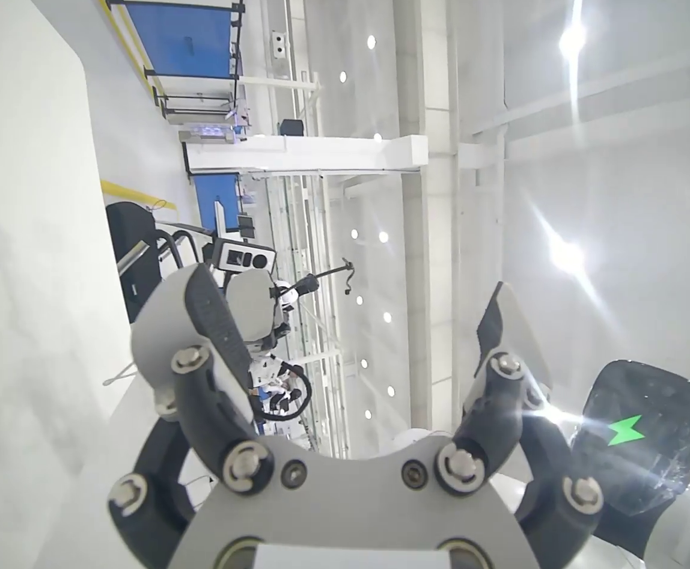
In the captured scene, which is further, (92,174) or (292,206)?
(292,206)

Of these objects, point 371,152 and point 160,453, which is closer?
point 160,453

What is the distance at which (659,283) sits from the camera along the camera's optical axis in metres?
2.166

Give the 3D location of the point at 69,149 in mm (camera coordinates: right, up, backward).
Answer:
(-428, 207, -423)

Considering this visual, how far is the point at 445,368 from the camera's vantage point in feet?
16.164

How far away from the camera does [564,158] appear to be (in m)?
2.786

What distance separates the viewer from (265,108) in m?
4.760

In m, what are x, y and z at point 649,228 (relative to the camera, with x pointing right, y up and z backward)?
(2.596, 0.469, -2.180)

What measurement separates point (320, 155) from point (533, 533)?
185.72 inches

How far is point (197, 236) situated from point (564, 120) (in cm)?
368.5

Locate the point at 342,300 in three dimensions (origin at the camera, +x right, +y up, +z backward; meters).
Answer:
(-0.046, -0.356, -6.419)

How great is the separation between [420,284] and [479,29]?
3.734 m

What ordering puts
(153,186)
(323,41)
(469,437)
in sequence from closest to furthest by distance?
(469,437) → (153,186) → (323,41)

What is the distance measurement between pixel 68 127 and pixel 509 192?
13.553ft

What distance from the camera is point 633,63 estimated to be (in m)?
2.023

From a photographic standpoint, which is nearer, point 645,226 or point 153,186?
point 645,226

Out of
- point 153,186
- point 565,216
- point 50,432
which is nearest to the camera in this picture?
point 50,432

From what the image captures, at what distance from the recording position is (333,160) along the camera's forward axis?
434.3 cm

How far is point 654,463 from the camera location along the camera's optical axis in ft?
1.091

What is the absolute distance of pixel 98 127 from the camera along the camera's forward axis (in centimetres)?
206.1

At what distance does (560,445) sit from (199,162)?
5.115 meters

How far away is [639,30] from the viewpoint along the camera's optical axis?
1911 millimetres

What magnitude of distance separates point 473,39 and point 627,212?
3106 millimetres
